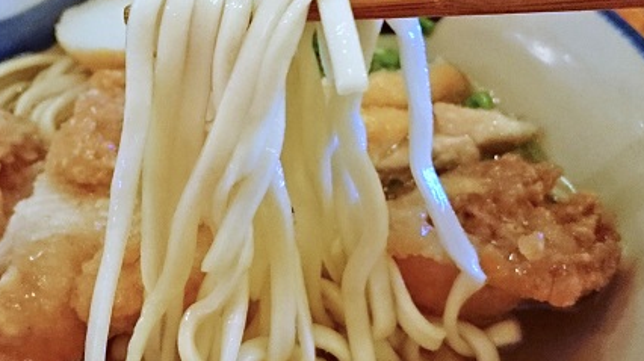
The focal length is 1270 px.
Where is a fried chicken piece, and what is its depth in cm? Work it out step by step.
Location: (507, 239)
Endpoints: (389, 239), (619, 239)
Size in pixels = 619 - 389 = 230 px
Real size ≈ 5.8 cm
Depth = focal length · real size / size in pixels = 1270 · 5.8 / 230 = 32.0 cm
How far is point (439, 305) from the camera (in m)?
0.325
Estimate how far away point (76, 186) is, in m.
0.335
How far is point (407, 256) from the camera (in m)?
0.316
